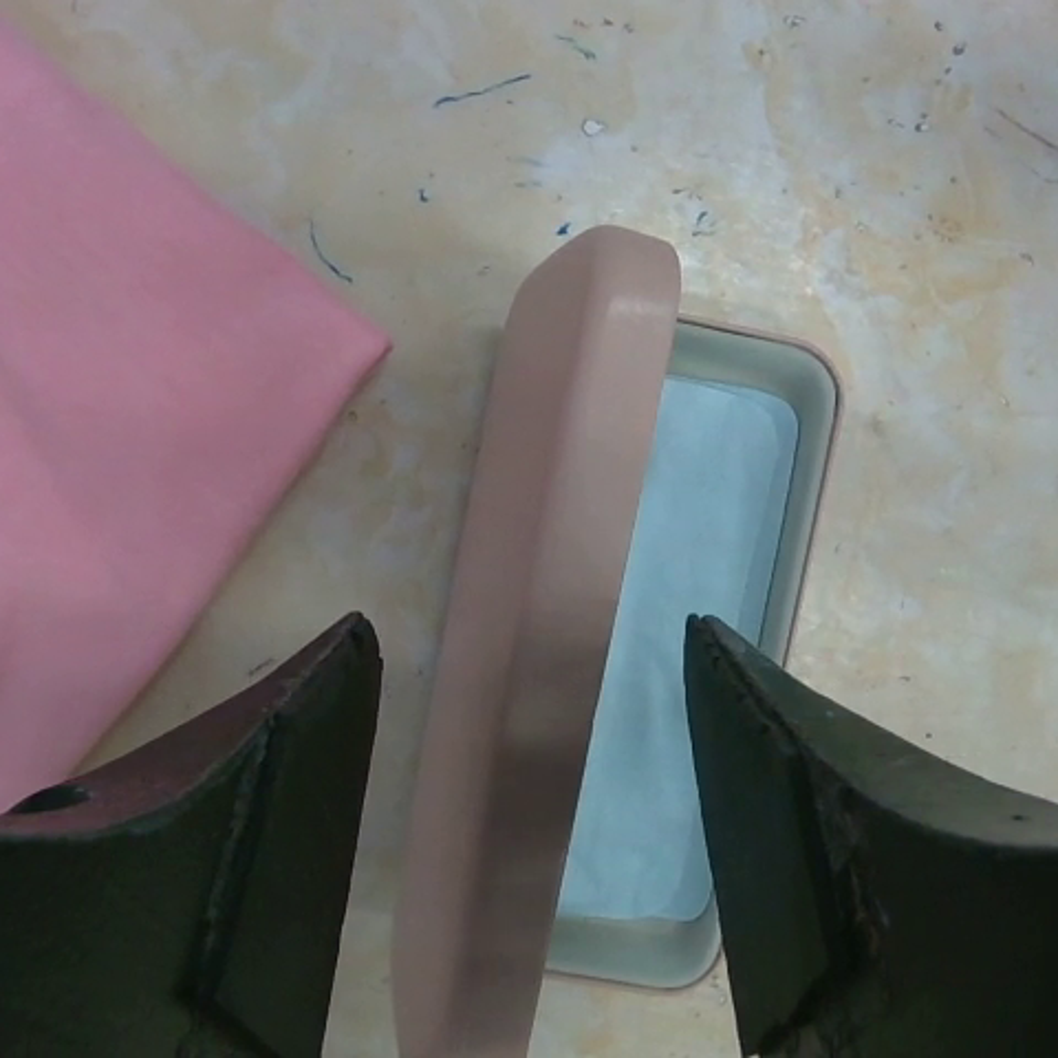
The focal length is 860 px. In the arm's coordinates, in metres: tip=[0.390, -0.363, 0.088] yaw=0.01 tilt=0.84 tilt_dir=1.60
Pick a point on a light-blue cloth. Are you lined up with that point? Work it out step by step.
Light-blue cloth: pixel (724, 441)
Where the gripper would land if lowered straight down: (532, 640)
Error right in the image ≈ 0.045 m
Error up in the image ≈ 0.039 m
Image right, in the arm's axes = (cos(yaw), sin(yaw)) = (cos(0.01), sin(0.01)) = (1.000, 0.010)
Image up, in the arm's axes = (-sin(yaw), cos(yaw)) = (-0.010, 1.000)
Move = error right * image right + error up * image up = 0.045 * (1.000, 0.010) + 0.039 * (-0.010, 1.000) = (0.045, 0.039) m
Target = tip + move = (0.390, -0.363) + (0.045, 0.039) = (0.435, -0.324) m
Distance to move = sqrt(0.045^2 + 0.039^2) = 0.060 m
Lined up (within 0.02 m)? 0.060 >= 0.02, so no
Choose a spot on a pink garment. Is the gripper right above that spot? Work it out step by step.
Pink garment: pixel (78, 375)
Where the gripper would land if lowered straight down: (532, 640)
Error right in the image ≈ -0.100 m
Error up in the image ≈ 0.051 m
Image right, in the arm's axes = (cos(yaw), sin(yaw)) = (cos(0.01), sin(0.01)) = (1.000, 0.010)
Image up, in the arm's axes = (-sin(yaw), cos(yaw)) = (-0.010, 1.000)
Move = error right * image right + error up * image up = -0.100 * (1.000, 0.010) + 0.051 * (-0.010, 1.000) = (-0.101, 0.050) m
Target = tip + move = (0.390, -0.363) + (-0.101, 0.050) = (0.289, -0.313) m
Distance to move = sqrt((-0.101)^2 + 0.050^2) = 0.113 m
Lined up (within 0.02 m)? 0.113 >= 0.02, so no
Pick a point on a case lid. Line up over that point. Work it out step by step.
Case lid: pixel (587, 347)
Where the gripper would land if lowered straight down: (532, 640)
Error right in the image ≈ 0.008 m
Error up in the image ≈ 0.047 m
Image right, in the arm's axes = (cos(yaw), sin(yaw)) = (cos(0.01), sin(0.01)) = (1.000, 0.010)
Image up, in the arm's axes = (-sin(yaw), cos(yaw)) = (-0.010, 1.000)
Move = error right * image right + error up * image up = 0.008 * (1.000, 0.010) + 0.047 * (-0.010, 1.000) = (0.008, 0.047) m
Target = tip + move = (0.390, -0.363) + (0.008, 0.047) = (0.398, -0.316) m
Distance to move = sqrt(0.008^2 + 0.047^2) = 0.048 m
Lined up to begin with (within 0.02 m)? 0.048 >= 0.02, so no
